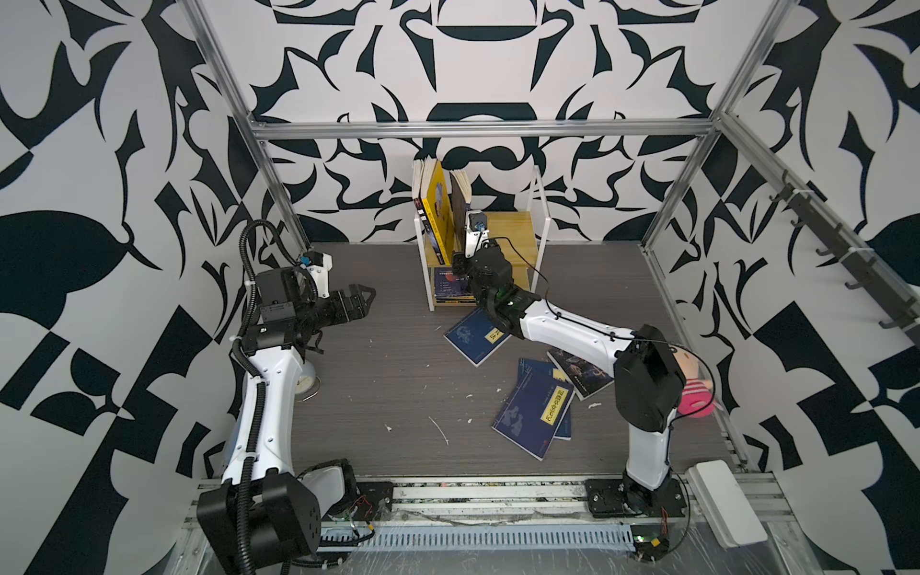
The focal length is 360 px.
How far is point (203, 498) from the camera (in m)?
0.380
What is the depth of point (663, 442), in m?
0.570
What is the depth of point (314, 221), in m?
1.229
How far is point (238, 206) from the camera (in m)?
0.929
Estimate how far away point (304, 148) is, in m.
1.024
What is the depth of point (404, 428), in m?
0.855
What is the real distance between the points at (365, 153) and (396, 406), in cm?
69.4
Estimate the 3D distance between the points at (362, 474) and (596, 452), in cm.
52.0
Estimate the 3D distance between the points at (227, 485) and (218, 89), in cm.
88.3
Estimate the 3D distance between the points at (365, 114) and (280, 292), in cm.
58.3
